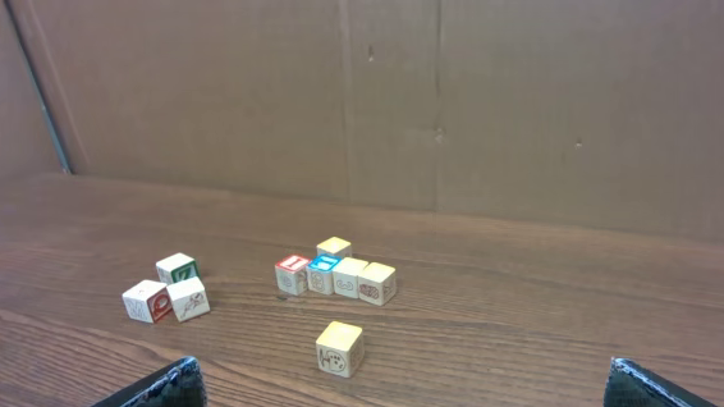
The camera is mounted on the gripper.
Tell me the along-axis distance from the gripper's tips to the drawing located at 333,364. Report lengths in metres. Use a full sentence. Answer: The drawing located at 333,364 lies ahead of the gripper tips, along the gripper axis, by 0.193 m.
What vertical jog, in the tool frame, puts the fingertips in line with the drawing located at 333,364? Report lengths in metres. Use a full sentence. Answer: For the arm to point straight at the drawing located at 333,364, its up/down shift in the gripper's frame is 0.173 m down.
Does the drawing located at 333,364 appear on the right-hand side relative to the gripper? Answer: No.
